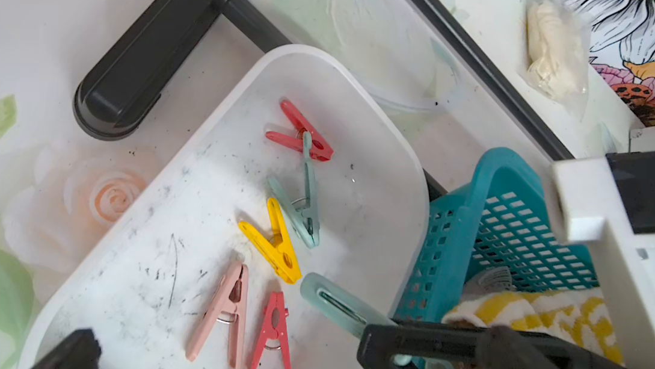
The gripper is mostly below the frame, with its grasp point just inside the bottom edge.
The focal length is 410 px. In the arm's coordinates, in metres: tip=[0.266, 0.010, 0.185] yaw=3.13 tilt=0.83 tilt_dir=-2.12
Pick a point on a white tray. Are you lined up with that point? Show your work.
White tray: at (119, 292)
Where the gripper would land if lowered straight down: (152, 273)
Gap right in the picture ≈ -0.018 m
Gap up in the picture ≈ -0.009 m
Picture right, in the arm's axes = (cos(yaw), sin(yaw)) = (cos(3.13), sin(3.13)) = (-1.000, 0.012)
Picture up, in the arm's axes = (-sin(yaw), cos(yaw)) = (-0.012, -1.000)
Move = gap right · picture right + gap up · picture up = -0.018 · (-1.000, 0.012) + (-0.009) · (-0.012, -1.000) = (0.018, 0.009) m
New position = tip + move = (0.266, 0.010) + (0.018, 0.009) = (0.284, 0.019) m
Length of the move = √(0.018² + 0.009²) = 0.02012 m
Lined up (within 0.02 m)? 0.02012 ≥ 0.02, so no
